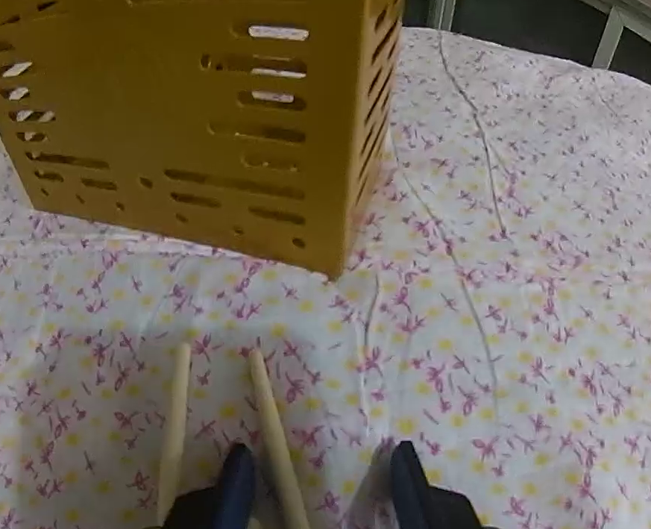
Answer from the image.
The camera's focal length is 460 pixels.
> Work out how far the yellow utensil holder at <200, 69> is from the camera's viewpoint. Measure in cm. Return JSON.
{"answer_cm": 11}
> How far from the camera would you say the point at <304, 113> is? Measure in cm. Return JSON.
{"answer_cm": 12}
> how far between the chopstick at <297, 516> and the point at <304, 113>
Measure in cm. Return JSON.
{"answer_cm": 11}
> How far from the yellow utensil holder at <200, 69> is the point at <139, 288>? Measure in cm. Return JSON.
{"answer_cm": 8}
